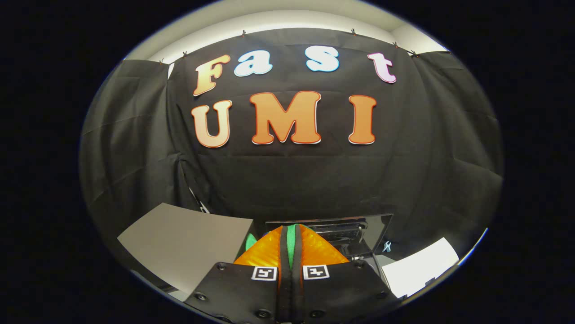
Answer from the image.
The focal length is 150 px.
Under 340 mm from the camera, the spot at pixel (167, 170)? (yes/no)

No.

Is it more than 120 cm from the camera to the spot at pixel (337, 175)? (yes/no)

No.

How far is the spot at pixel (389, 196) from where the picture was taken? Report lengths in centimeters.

84.1 cm.

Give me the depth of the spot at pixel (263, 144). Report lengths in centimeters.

80.9 cm.

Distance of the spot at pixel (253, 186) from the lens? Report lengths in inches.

35.6 in.

